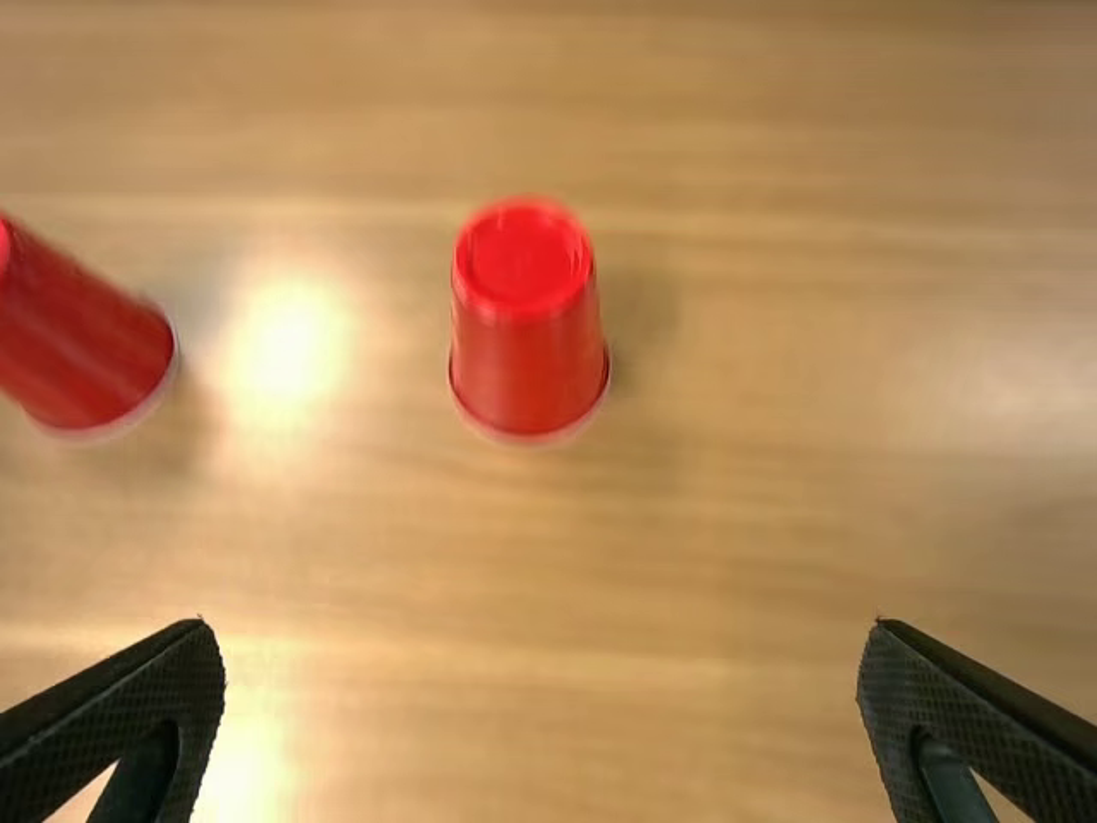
How far is the red plastic cup near (527, 355) from me, looking through this camera, in cm?
Answer: Its depth is about 30.4 cm.
What width must the gripper clear to close on the red plastic cup near (527, 355), in cm?
Answer: Maybe 6.8 cm.
